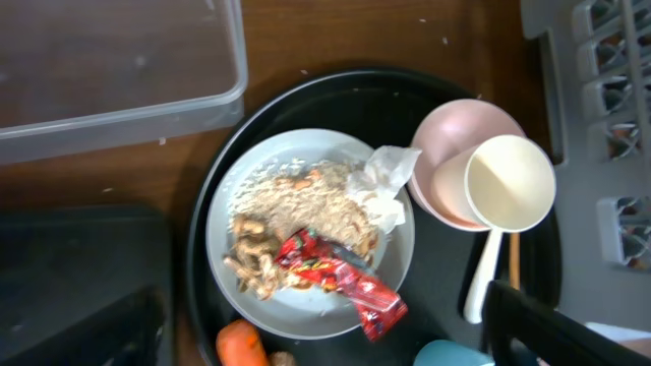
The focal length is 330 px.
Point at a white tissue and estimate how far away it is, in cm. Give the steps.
Pixel: (373, 183)
Endpoints: (370, 223), (389, 147)
Apparent span = sqrt((389 - 370)^2 + (223 - 147)^2) = 78 px
Real span: about 7.1 cm
Distance = focal length * real span / apparent span = 330 * 7.1 / 78 = 30.0 cm
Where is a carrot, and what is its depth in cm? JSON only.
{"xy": [240, 351], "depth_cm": 26.3}
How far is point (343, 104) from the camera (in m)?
0.334
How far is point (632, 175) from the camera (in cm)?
27.2
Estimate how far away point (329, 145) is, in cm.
31.8
